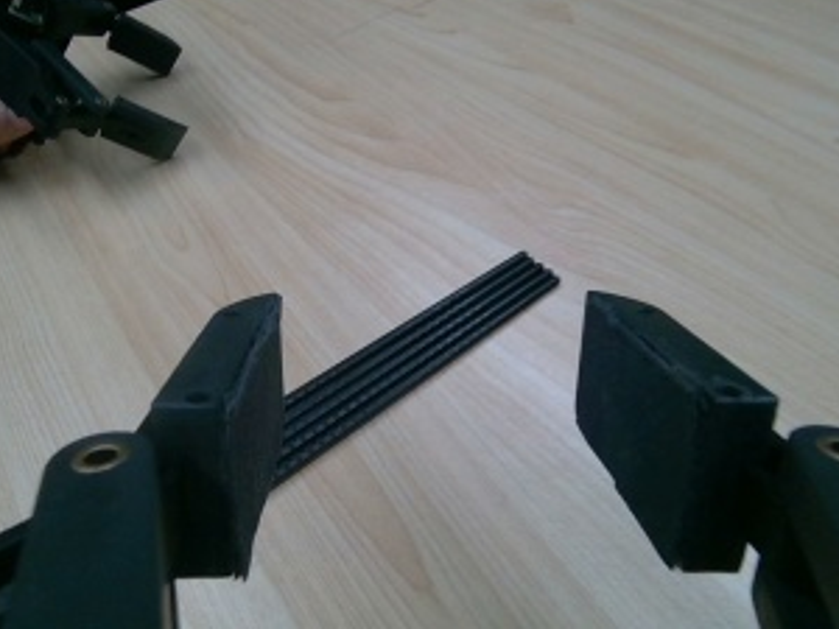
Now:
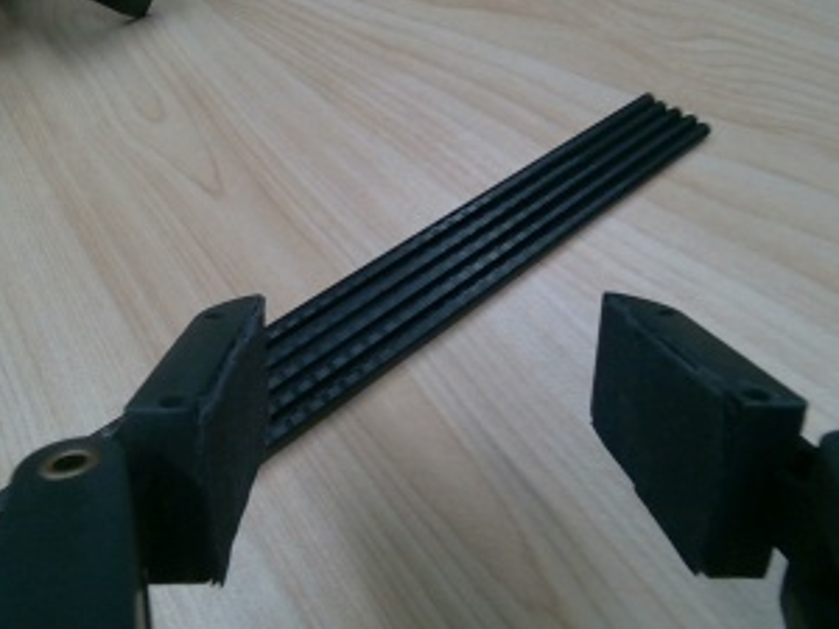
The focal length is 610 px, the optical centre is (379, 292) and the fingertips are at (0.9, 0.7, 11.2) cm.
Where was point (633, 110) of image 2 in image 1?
[514, 262]
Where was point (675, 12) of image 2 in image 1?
[552, 185]
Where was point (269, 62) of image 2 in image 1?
[264, 206]
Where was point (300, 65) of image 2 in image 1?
[287, 210]
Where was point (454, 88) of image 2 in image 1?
[395, 236]
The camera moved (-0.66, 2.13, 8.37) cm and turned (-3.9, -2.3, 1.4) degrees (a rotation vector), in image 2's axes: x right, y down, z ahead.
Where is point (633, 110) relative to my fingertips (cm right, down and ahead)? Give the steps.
Same point in image 1: (514, 262)
Lens distortion: small
Without the rotation = (514, 262) rotated by (3.9, 2.3, -1.4) degrees = (540, 216)
Parallax in y = 216 - 110 = 106 px
Pixels from centre = 216 - 292 = -76 px
Depth = (focal length · move down - pixels from centre · move ahead) / parallax = (610 · 2.13 - (-76) · 8.37) / 106 = (1299.3 - (-636.12)) / 106 = 1935.42 / 106 = 18.3 cm
Right of the camera = (x - centre x) · depth / focal length = (633 - 379) · 18.3 / 610 = 7.6 cm
Down from the camera = (y - centre y) · depth / focal length = (110 - 292) · 18.3 / 610 = -5.5 cm
Offset = (right, down, depth) - fingertips = (7.6, -5.5, 18.3) - (0.9, 0.7, 11.2) = (6.7, -6.2, 7.1) cm
Would closing now pinch that exact spot? no
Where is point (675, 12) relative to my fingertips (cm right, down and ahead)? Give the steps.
Same point in image 1: (552, 185)
Lens distortion: small
Without the rotation = (552, 185) rotated by (3.9, 2.3, -1.4) degrees = (578, 135)
Parallax in y = 135 - 12 = 123 px
Pixels from centre = 135 - 292 = -157 px
Depth = (focal length · move down - pixels from centre · move ahead) / parallax = (610 · 2.13 - (-157) · 8.37) / 123 = (1299.3 - (-1314.09)) / 123 = 2613.39 / 123 = 21.2 cm
Right of the camera ≈ 10.4 cm
Down from the camera ≈ -9.9 cm
Offset = (right, down, depth) - fingertips = (10.4, -9.9, 21.2) - (0.9, 0.7, 11.2) = (9.5, -10.6, 10.0) cm
Would closing now pinch that exact spot? no
